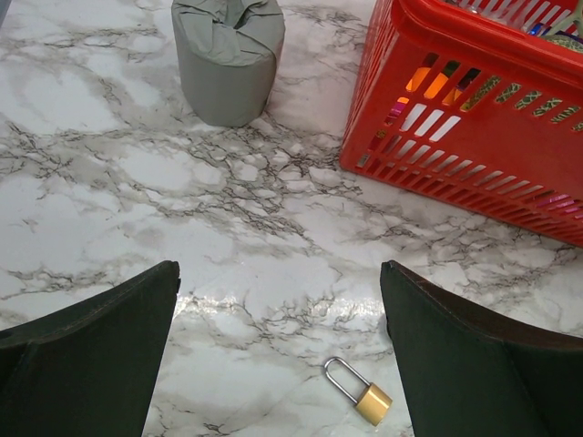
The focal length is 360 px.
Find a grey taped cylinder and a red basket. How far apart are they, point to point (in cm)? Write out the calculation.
Grey taped cylinder: at (228, 59), depth ~ 31.7 cm
Red basket: at (436, 156), depth ~ 35.1 cm
Gap across the image ~ 21.5 cm
Depth gap = 35.1 - 31.7 = 3.4 cm
Distance = sqrt(gap across the image**2 + depth gap**2) = sqrt(21.5**2 + 3.4**2) = 21.8 cm
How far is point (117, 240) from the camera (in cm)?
35.4
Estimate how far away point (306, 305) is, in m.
0.37
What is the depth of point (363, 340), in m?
0.37
